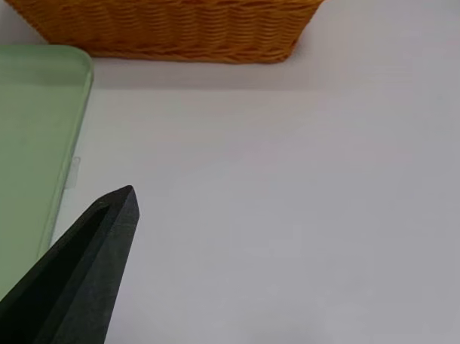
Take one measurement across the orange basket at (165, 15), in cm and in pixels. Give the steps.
Real span ≈ 24.4 cm
Opposite edges: (11, 6), (318, 6)
Span in the image = 318 - 11 = 307 px
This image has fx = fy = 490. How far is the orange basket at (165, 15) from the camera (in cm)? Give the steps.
Distance from the camera = focal length * real span / span in the image = 490 * 24.4 / 307 = 38.9 cm
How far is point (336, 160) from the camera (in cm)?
38.3
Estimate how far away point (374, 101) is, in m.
0.430
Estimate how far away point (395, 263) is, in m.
0.330
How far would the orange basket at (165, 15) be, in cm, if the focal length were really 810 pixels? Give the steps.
Distance from the camera = focal length * real span / span in the image = 810 * 24.4 / 307 = 64.4 cm
